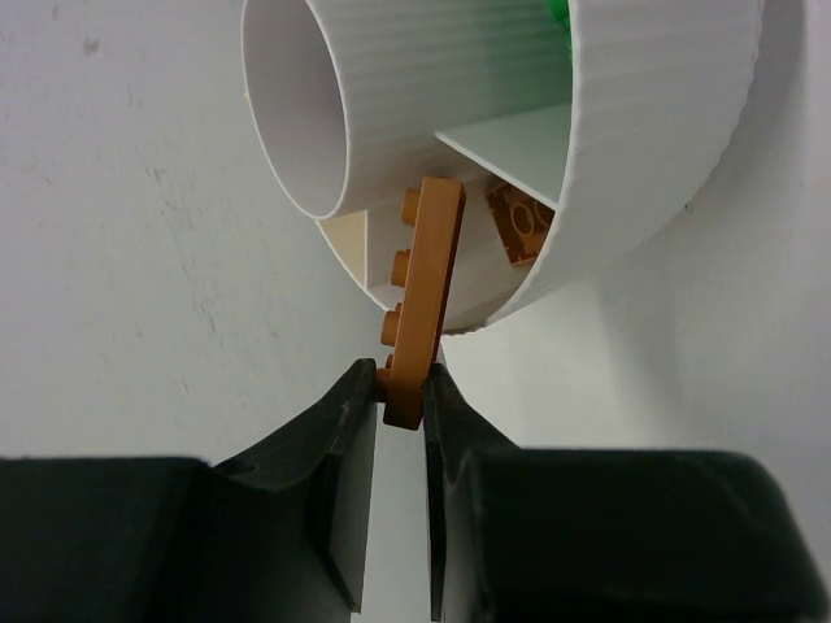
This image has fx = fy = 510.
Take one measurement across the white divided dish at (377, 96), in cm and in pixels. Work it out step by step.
Physical size: about 12.9 cm
Edge pixels: (272, 165), (714, 165)
Size in pixels = 714 - 272 = 442 px
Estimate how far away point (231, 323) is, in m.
0.358
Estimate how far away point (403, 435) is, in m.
0.438
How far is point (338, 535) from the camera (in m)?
0.082
